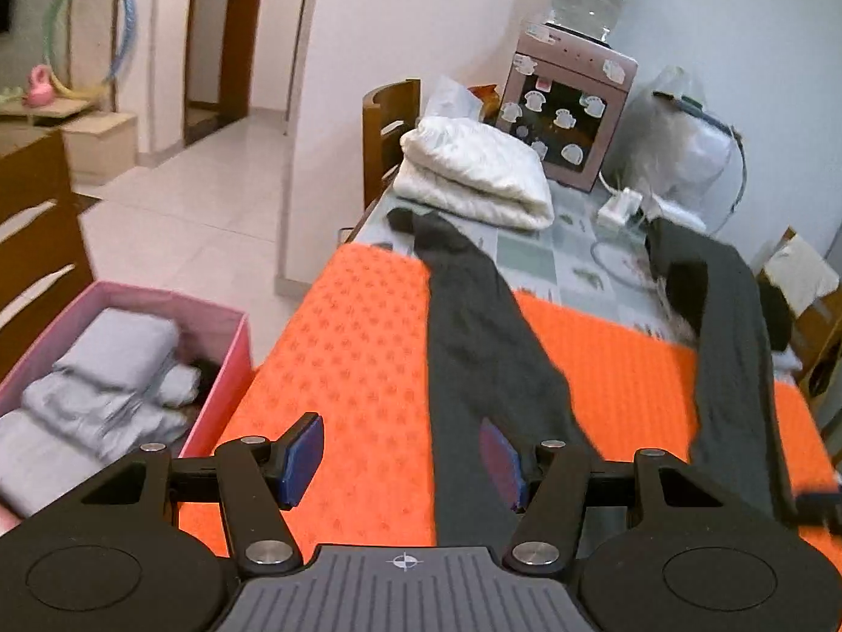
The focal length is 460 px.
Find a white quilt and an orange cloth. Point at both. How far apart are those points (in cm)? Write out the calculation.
White quilt: pixel (466, 168), depth ≈ 66.6 cm
Orange cloth: pixel (351, 357), depth ≈ 43.3 cm
Gap across the image ≈ 29.9 cm
Depth gap = 66.6 − 43.3 = 23.3 cm
Distance = √(gap across the image² + depth gap²) = √(29.9² + 23.3²) = 37.9 cm
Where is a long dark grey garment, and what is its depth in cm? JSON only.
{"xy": [736, 445], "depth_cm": 41.9}
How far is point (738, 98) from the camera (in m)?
0.916
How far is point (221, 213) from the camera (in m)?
2.050
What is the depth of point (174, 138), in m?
2.510
